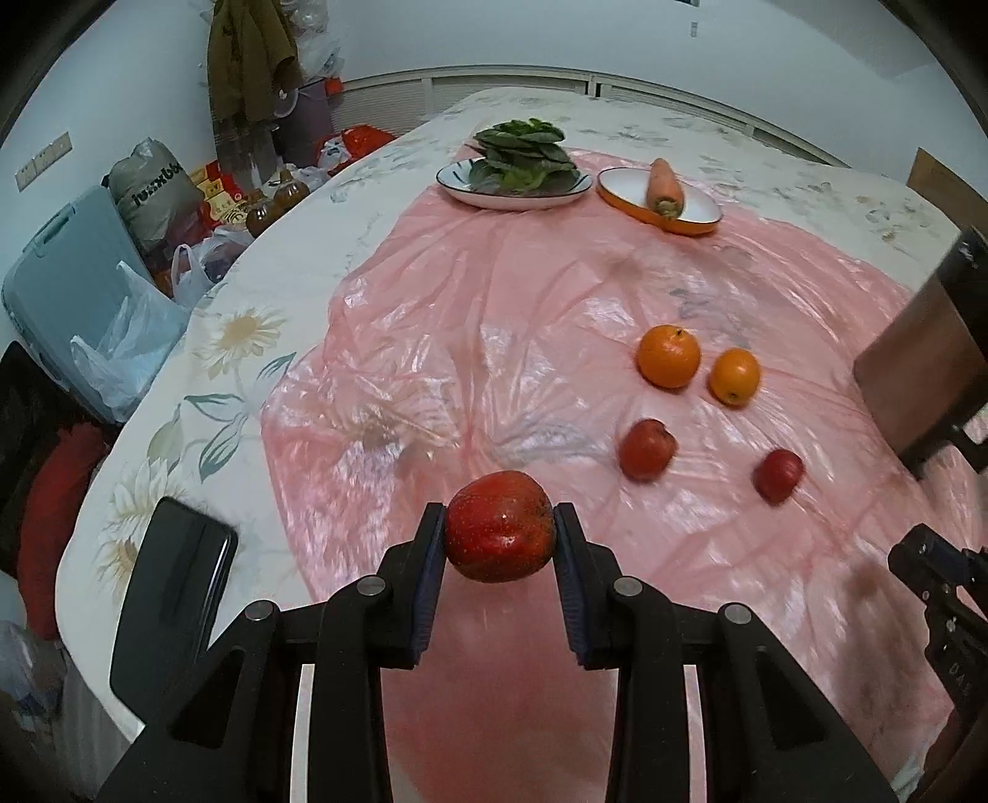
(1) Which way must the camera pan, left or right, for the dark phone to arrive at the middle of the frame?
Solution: Left
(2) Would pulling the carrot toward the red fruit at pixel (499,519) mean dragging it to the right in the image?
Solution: No
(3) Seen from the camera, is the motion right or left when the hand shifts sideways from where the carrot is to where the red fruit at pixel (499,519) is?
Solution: Left
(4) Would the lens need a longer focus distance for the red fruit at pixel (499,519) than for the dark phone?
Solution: No
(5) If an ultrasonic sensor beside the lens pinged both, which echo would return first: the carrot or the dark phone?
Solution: The dark phone
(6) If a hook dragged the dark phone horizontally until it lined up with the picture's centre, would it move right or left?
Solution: Right
